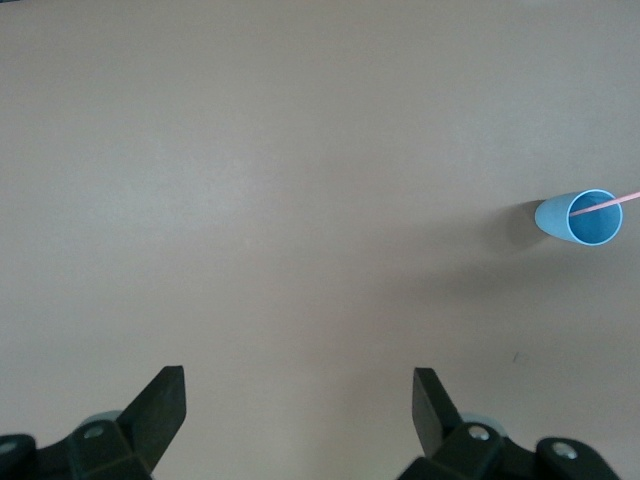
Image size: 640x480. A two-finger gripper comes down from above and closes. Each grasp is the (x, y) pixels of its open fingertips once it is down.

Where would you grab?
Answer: [[560, 245], [565, 185]]

